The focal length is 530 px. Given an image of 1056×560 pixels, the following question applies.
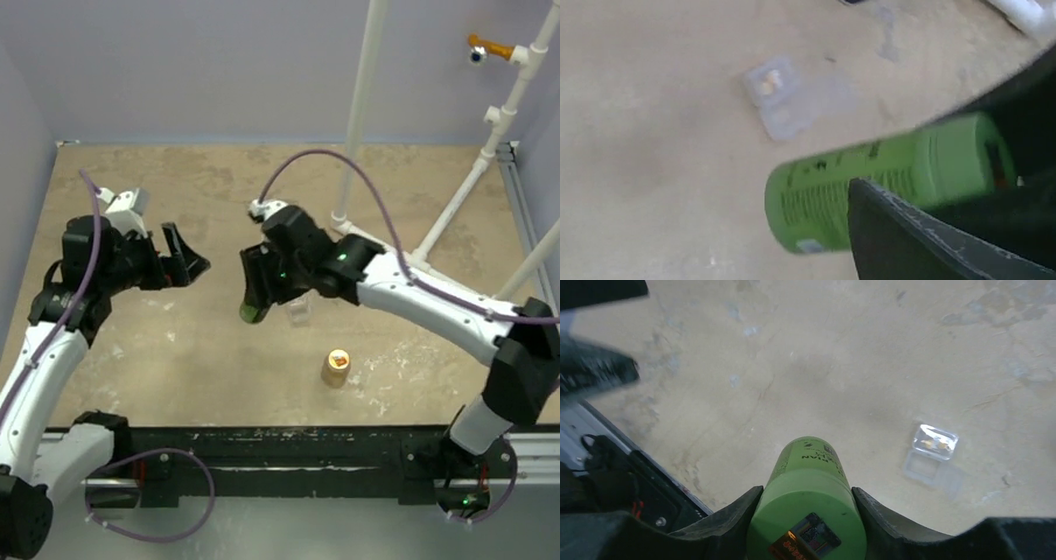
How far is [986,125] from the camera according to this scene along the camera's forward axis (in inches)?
9.14

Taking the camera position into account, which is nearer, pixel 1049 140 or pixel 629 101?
pixel 1049 140

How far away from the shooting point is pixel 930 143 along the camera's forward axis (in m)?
0.229

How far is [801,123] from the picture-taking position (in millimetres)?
444

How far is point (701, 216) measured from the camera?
0.376 m

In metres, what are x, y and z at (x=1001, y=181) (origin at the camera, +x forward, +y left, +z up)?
(0.227, -0.075, -0.016)

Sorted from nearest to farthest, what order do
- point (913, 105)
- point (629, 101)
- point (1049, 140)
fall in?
point (1049, 140), point (629, 101), point (913, 105)

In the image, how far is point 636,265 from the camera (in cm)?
34.1

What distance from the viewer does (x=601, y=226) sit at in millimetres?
327

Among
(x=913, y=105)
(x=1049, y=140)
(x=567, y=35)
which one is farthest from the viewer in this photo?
(x=913, y=105)

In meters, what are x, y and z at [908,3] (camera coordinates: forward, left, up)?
(0.550, -0.099, 0.139)

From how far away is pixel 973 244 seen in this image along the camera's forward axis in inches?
4.16

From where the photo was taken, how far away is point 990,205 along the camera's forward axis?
206 millimetres

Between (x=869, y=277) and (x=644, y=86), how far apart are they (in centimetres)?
26.4

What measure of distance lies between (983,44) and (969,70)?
0.154ft

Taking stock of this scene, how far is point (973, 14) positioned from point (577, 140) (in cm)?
46.8

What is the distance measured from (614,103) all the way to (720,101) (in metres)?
0.084

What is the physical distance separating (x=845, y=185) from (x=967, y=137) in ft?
0.184

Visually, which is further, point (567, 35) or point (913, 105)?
point (913, 105)

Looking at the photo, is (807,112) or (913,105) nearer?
(807,112)

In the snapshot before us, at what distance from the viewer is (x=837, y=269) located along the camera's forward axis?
0.456 meters

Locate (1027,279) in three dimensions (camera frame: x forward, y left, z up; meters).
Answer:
(0.089, -0.033, -0.021)

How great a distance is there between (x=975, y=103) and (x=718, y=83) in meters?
0.205
